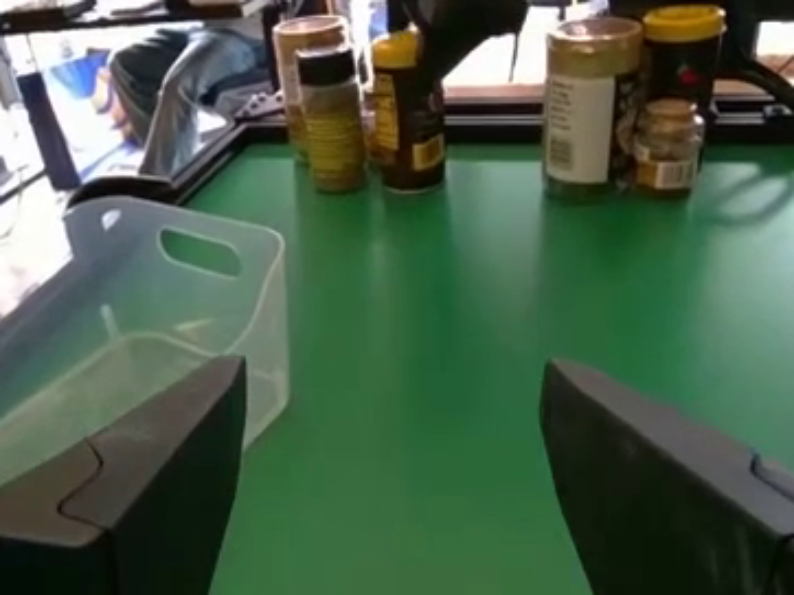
In the camera's view, would moving the gripper a little to the left bring it sideways nearer to the yellow lid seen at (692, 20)?
[a] yes [b] no
[b] no

I want a half-size crop that excludes the yellow lid. Which half do I discard, right or left?
[a] left [b] right
[b] right

